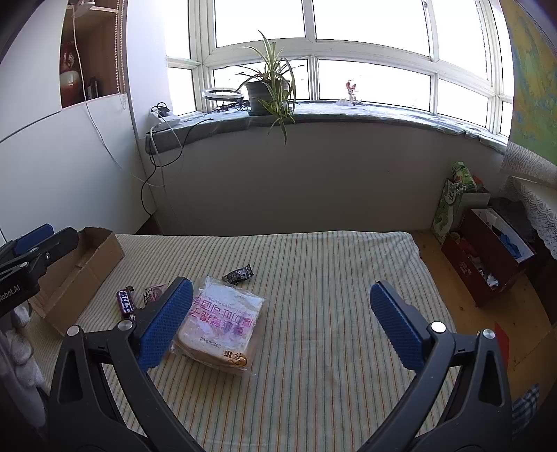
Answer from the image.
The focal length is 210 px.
The surface at column 400, row 205 has a depth from the camera of 71.4 centimetres.
The range from the camera to the surface at column 432, row 248 is 67.8 centimetres.
The distance between the lens and the surface at column 196, row 341 is 18.6 centimetres.
Relative to the camera, the surface at column 399, row 316 sits at a depth of 7.2 centimetres.
Judging by eye, the surface at column 358, row 160 is 64.0 centimetres from the camera.
